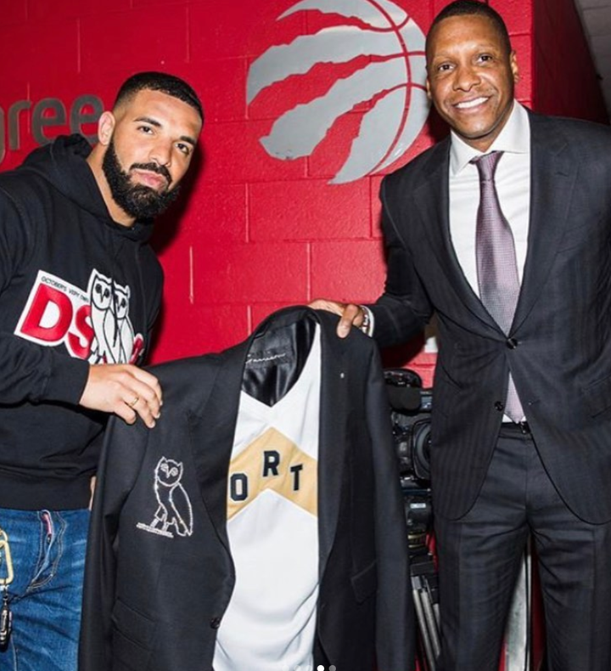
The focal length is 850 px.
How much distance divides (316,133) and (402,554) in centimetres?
153

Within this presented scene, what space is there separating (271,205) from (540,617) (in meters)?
1.71

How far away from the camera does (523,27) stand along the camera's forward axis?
2.62 meters

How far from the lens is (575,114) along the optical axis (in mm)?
4539

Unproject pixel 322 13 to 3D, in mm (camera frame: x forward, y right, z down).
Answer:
(2854, 55, -1078)

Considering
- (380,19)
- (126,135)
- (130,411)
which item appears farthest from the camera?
(380,19)

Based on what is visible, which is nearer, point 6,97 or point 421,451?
point 421,451

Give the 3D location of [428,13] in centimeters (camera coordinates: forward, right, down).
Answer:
(273, 40, -103)

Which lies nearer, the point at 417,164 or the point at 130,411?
the point at 130,411

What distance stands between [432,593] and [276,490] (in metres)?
0.70

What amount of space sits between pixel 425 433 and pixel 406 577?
1.24ft

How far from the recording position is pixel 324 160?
9.38 ft

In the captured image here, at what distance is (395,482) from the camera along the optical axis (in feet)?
6.22

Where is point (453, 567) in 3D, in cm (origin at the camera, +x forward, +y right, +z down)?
(203, 35, 55)

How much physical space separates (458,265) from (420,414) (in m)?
0.43

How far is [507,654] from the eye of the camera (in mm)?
2732

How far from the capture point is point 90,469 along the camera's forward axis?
1956 millimetres

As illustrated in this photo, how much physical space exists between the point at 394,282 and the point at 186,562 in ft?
3.07

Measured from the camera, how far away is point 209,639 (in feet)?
5.66

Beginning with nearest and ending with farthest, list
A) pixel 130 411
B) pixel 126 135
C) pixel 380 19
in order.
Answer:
pixel 130 411
pixel 126 135
pixel 380 19

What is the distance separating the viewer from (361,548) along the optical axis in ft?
6.15

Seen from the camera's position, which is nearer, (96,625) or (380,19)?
(96,625)

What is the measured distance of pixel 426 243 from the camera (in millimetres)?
2086
